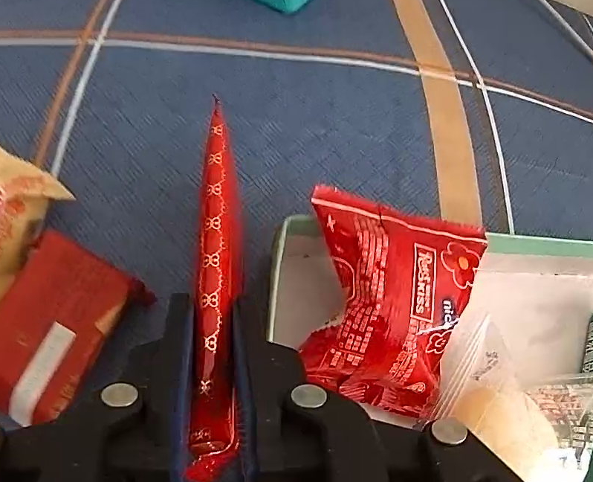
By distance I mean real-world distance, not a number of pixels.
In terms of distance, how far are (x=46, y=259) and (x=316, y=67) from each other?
0.181 m

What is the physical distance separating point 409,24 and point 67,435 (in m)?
0.313

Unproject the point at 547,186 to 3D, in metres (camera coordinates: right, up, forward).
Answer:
(0.156, 0.028, 0.250)

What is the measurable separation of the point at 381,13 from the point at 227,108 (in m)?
0.147

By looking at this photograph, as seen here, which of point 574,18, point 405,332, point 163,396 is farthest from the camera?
point 574,18

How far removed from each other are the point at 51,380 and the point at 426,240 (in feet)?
0.464

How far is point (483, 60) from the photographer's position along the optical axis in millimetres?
286

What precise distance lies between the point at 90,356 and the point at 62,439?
0.303 ft

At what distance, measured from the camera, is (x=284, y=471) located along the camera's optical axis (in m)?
0.068

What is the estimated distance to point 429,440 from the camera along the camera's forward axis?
2.85 inches

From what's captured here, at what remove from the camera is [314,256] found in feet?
0.657

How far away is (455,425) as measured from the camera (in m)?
0.074

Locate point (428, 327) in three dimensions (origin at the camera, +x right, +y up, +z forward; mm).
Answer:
(45, -29, 149)

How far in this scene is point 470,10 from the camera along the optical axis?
31.8 centimetres

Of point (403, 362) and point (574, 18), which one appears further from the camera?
point (574, 18)

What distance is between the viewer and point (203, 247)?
120 millimetres

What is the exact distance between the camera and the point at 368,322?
5.77 inches

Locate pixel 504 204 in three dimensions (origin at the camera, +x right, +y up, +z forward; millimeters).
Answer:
(117, 17, 237)

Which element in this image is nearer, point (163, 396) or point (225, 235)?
point (163, 396)

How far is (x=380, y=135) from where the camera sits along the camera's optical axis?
237 mm

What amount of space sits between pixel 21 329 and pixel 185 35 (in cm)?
19.1

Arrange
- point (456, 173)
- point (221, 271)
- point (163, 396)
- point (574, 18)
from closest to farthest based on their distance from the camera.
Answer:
point (163, 396)
point (221, 271)
point (456, 173)
point (574, 18)

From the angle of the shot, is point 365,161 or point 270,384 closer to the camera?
point 270,384
